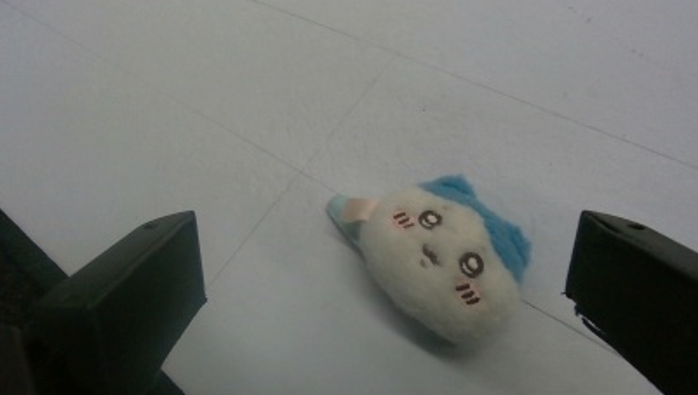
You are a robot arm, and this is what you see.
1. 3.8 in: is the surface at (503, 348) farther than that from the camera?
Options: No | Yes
Yes
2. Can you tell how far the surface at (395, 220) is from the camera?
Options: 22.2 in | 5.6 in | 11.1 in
5.6 in
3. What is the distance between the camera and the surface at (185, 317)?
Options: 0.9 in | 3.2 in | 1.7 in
3.2 in
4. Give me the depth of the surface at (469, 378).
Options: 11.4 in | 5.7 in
5.7 in
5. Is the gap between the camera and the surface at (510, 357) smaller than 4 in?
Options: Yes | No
No
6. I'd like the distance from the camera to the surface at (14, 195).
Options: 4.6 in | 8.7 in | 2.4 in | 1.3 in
8.7 in
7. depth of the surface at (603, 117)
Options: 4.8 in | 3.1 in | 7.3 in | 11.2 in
7.3 in
